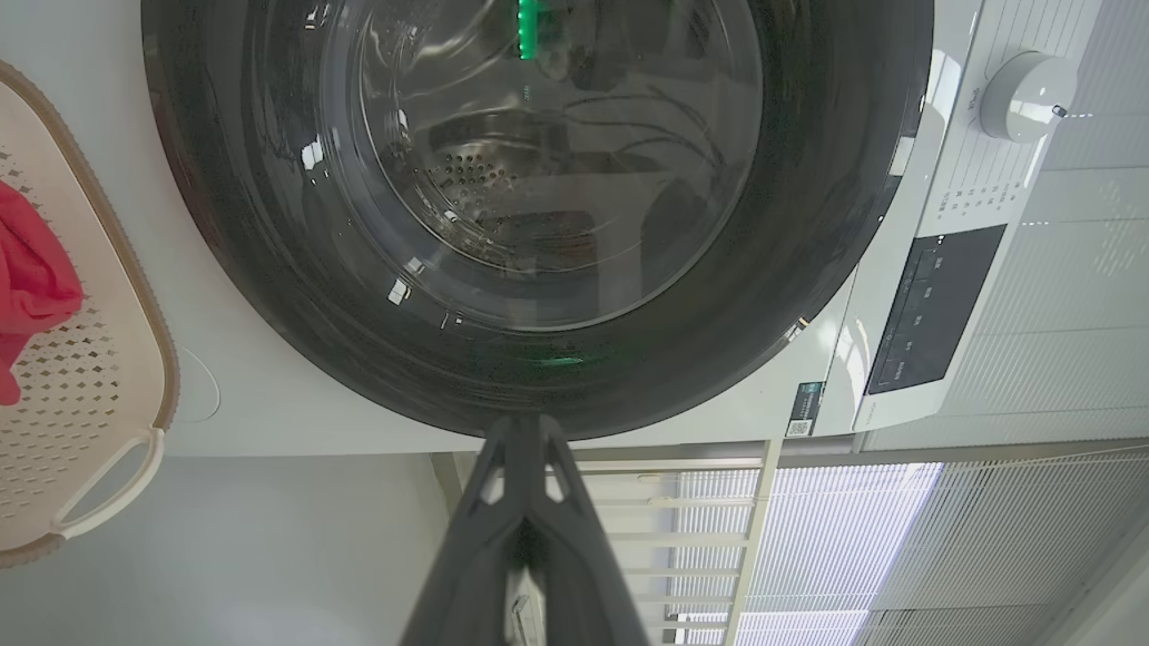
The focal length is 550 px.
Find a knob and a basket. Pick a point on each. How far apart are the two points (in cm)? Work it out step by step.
Knob: at (1030, 90), depth ≈ 33.8 cm
Basket: at (95, 369), depth ≈ 44.2 cm
Gap across the image ≈ 70.8 cm
Depth gap = 44.2 - 33.8 = 10.4 cm
Total distance = sqrt(gap across the image^2 + depth gap^2) = sqrt(70.8^2 + 10.4^2) = 71.6 cm
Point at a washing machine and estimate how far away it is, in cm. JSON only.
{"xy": [530, 183], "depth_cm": 42.0}
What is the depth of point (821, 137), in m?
0.336
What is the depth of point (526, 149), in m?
0.410
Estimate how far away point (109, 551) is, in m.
0.533
